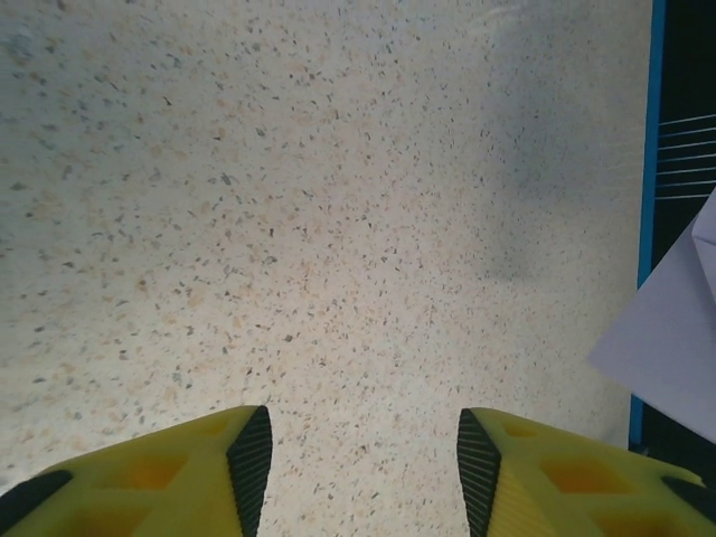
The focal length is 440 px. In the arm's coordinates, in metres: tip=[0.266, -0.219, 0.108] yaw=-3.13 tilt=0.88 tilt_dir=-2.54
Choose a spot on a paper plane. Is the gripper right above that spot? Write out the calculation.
Paper plane: pixel (671, 337)
Going straight down, the gripper lands at: (179, 353)
Gap right in the picture ≈ 0.185 m
Gap up in the picture ≈ -0.002 m
Picture right, in the arm's axes = (cos(yaw), sin(yaw)) = (cos(-3.13), sin(-3.13)) = (-1.000, -0.012)
Picture up, in the arm's axes = (-sin(yaw), cos(yaw)) = (0.012, -1.000)
Move = gap right * picture right + gap up * picture up = 0.185 * (-1.000, -0.012) + (-0.002) * (0.012, -1.000) = (-0.185, 0.000) m
Goal = tip + move = (0.266, -0.219) + (-0.185, 0.000) = (0.081, -0.219) m
Length of the move = sqrt((-0.185)^2 + 0.000^2) = 0.185 m
Lined up (within 0.02 m)? 0.185 >= 0.02, so no
